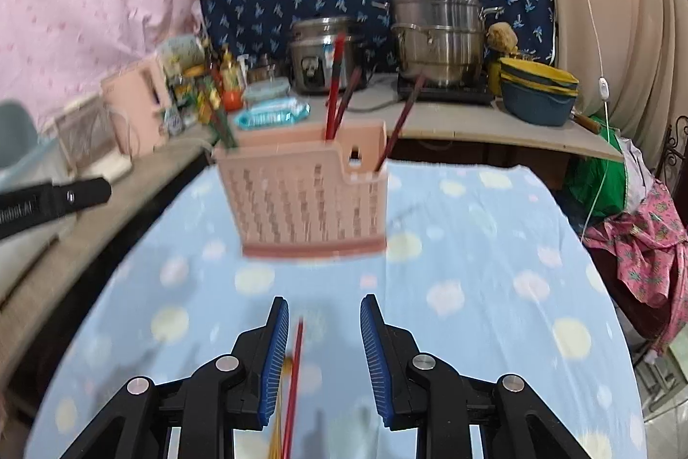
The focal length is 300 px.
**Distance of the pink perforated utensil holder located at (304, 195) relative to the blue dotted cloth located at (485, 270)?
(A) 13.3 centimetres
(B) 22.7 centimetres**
(B)

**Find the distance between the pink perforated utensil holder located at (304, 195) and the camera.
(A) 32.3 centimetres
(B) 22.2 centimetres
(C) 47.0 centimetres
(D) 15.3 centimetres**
(A)

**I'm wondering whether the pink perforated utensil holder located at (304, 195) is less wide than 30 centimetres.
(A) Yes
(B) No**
(A)

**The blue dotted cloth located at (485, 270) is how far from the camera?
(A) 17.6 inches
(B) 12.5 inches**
(B)

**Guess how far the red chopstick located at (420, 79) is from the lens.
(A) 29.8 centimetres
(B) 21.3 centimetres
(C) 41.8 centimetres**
(A)

